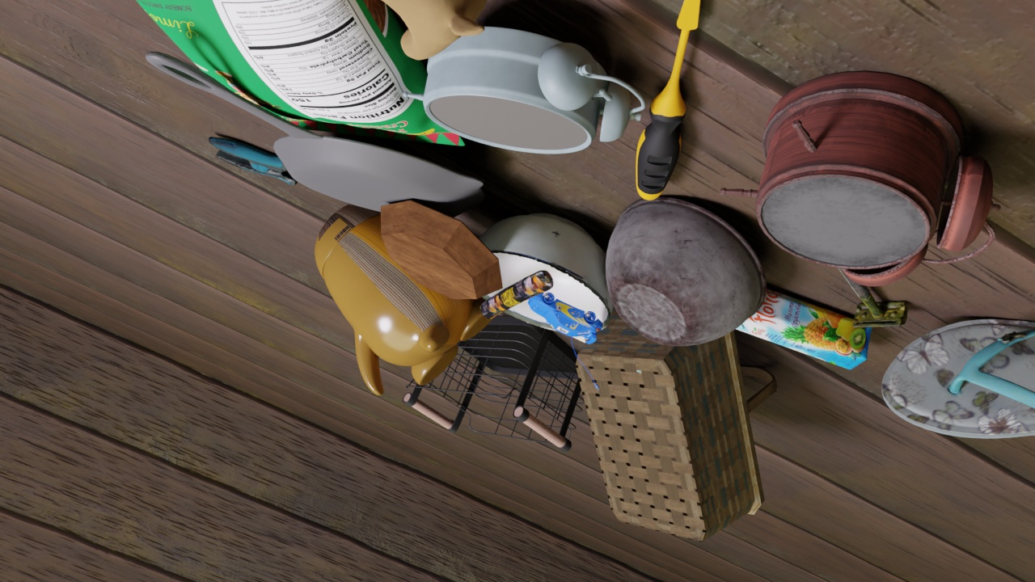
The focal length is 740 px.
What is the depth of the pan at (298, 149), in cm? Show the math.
Edge pixels: (146, 59), (479, 194)
Actual size ≈ 30.4 cm
Apparent size = √((479 − 146)² + (194 − 59)²) = 359 px
Depth = focal length × actual size / apparent size = 740 × 30.4 / 359 = 62.7 cm
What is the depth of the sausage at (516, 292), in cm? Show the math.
Edge pixels: (480, 312), (551, 276)
Actual size ≈ 7.5 cm
Apparent size = √((551 − 480)² + (312 − 276)²) = 80 px
Depth = focal length × actual size / apparent size = 740 × 7.5 / 80 = 69.4 cm
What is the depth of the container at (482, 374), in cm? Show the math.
Edge pixels: (409, 384), (575, 411)
Actual size ≈ 23.7 cm
Apparent size = √((575 − 409)² + (411 − 384)²) = 168 px
Depth = focal length × actual size / apparent size = 740 × 23.7 / 168 = 104.4 cm
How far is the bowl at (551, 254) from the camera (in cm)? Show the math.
Edge pixels: (489, 249), (602, 249)
Actual size ≈ 11.2 cm
Apparent size = 602 − 489 = 113 px
Depth = focal length × actual size / apparent size = 740 × 11.2 / 113 = 73.3 cm
